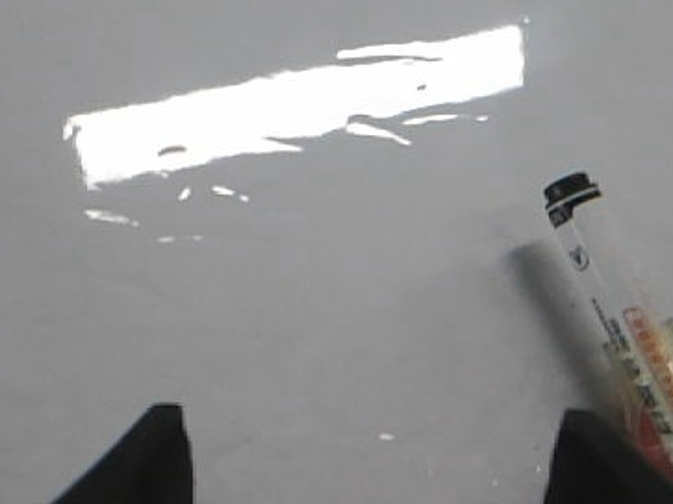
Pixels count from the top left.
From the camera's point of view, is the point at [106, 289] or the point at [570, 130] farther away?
The point at [570, 130].
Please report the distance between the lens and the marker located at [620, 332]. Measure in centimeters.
23.5 centimeters.
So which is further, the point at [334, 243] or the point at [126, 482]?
The point at [334, 243].
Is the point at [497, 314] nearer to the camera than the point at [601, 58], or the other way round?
The point at [497, 314].
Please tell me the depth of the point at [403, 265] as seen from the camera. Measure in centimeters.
25.1 centimeters.
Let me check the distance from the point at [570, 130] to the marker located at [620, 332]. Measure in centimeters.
7.4 centimeters.
